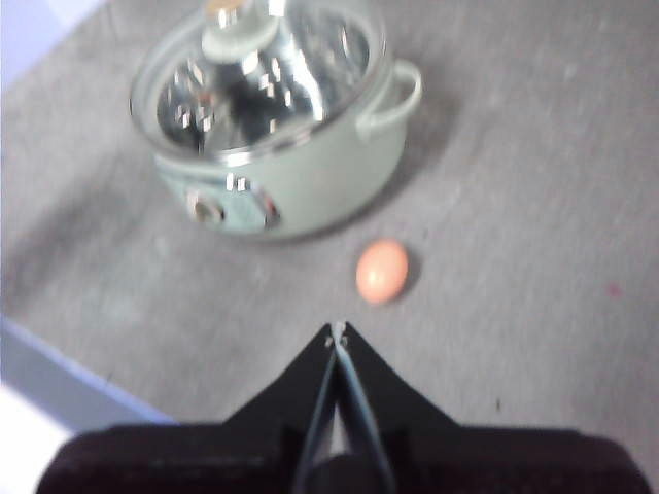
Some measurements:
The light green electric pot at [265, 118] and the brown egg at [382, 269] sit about 0.260 metres from each other.
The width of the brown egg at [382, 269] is 0.043 metres.
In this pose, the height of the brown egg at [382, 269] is 0.035 metres.
